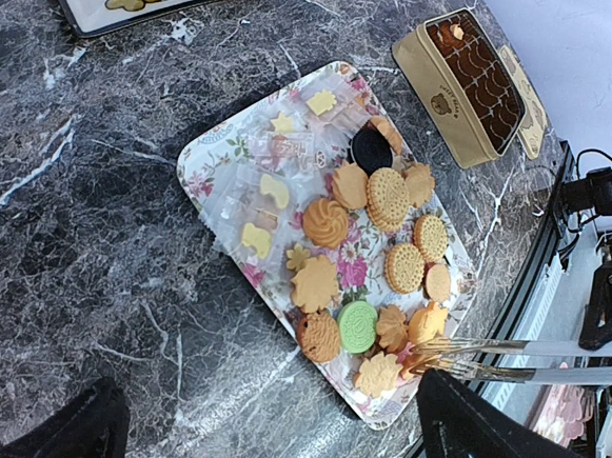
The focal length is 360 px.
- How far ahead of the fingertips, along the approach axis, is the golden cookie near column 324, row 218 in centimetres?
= 18.9
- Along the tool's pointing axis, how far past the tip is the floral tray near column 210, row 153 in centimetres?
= 19.2
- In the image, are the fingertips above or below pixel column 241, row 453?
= above
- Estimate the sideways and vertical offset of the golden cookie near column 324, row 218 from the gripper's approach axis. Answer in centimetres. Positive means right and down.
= 4.2, 3.5
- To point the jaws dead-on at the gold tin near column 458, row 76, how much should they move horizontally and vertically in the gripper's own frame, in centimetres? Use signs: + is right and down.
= 22.1, -7.9
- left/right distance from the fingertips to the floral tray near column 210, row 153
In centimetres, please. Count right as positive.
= -4.5
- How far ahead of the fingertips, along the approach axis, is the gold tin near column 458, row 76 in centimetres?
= 33.2
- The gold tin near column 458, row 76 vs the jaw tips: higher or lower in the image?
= higher
